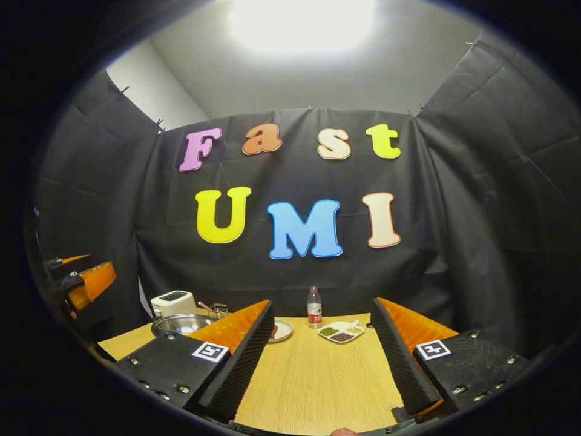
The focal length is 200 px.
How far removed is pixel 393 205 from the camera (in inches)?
33.89

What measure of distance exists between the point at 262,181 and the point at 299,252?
0.449m

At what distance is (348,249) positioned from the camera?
0.868 metres

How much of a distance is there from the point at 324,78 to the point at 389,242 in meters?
2.103

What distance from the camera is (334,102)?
204.3cm

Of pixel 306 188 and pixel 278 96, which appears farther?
pixel 278 96

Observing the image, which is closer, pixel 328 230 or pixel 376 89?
pixel 328 230

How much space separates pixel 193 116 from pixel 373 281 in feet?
9.319

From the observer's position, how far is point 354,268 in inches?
33.34

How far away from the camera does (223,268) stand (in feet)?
3.100

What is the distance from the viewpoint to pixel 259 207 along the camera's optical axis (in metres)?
0.974

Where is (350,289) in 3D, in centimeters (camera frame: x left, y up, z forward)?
(-27.4, -38.5, 83.4)

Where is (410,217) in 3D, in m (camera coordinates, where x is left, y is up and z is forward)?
(-0.589, 0.005, 0.829)

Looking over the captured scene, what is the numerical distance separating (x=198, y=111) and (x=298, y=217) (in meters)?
2.447

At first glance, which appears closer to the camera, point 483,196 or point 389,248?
point 483,196

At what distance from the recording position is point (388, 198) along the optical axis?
871 mm

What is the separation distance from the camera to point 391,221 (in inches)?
33.49

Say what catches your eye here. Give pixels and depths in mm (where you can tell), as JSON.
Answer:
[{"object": "divided dish", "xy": [341, 332], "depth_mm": 627}, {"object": "toaster", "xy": [173, 303], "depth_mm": 635}, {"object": "water bottle", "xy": [314, 315]}, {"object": "pot", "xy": [181, 325]}]
